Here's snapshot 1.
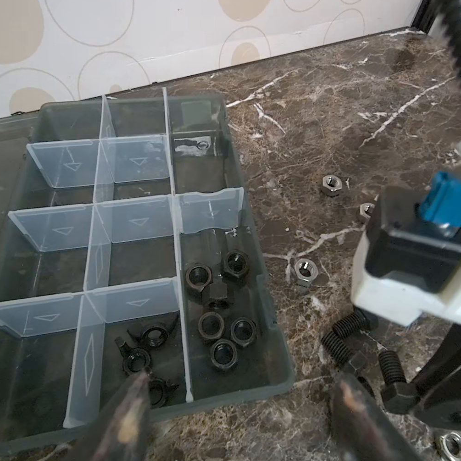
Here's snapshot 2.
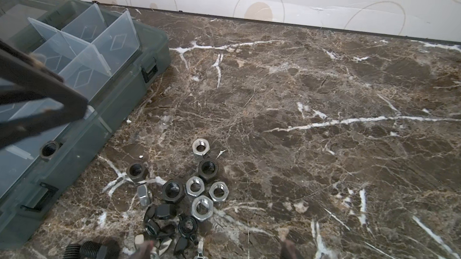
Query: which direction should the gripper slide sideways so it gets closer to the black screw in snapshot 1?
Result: Right.
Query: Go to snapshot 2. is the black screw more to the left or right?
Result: Left.
